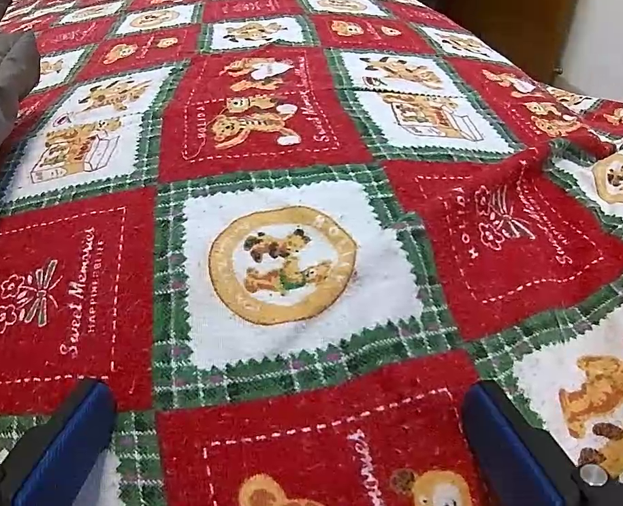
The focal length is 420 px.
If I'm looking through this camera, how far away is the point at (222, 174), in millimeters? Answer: 180 millimeters
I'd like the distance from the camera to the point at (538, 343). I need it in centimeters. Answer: 12.4 centimeters
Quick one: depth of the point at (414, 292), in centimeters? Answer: 14.0 centimeters
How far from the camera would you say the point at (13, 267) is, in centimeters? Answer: 13.8 centimeters
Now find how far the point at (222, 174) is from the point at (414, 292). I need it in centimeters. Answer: 9.7 centimeters
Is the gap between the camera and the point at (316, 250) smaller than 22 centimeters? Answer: Yes
